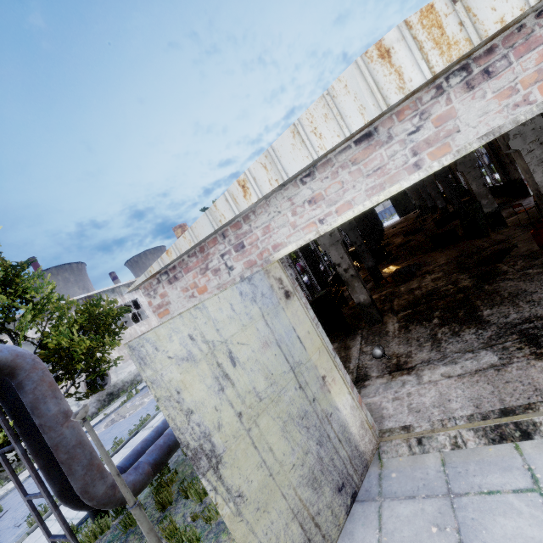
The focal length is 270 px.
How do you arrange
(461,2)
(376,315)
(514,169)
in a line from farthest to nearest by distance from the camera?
(514,169) → (376,315) → (461,2)

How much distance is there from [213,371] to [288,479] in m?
1.81

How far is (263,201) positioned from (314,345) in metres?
2.69

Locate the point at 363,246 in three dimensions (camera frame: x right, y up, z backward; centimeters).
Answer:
(518, 141, -1529)

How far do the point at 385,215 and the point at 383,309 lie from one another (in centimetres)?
6095

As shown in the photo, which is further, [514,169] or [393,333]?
[514,169]

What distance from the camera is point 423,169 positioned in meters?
3.79

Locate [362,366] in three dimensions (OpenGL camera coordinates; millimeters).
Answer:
(2638, -2736, -7852)

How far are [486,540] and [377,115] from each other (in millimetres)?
5301

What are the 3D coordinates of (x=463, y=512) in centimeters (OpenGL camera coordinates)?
(245, -307, -346)

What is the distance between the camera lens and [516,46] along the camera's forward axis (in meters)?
3.18

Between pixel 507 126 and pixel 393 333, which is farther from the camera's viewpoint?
pixel 393 333

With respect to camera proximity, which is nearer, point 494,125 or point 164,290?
point 494,125

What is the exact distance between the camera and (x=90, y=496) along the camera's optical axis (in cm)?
558

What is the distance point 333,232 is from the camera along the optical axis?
9836 mm

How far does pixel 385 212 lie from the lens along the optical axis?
65.4 meters

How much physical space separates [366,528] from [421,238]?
20.6 metres

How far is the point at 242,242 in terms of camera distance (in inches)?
203

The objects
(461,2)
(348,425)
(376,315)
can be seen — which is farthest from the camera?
(376,315)

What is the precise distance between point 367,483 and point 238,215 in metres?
5.04

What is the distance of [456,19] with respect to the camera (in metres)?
3.14

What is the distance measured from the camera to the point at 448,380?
18.3 ft

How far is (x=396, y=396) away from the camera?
5.93 metres
